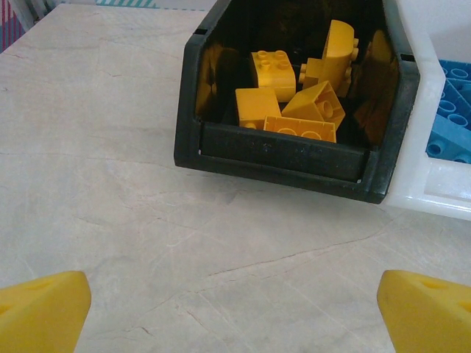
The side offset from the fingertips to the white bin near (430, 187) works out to 10 cm to the right.
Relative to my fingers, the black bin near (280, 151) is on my right.
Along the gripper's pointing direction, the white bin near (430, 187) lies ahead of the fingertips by 6 cm.
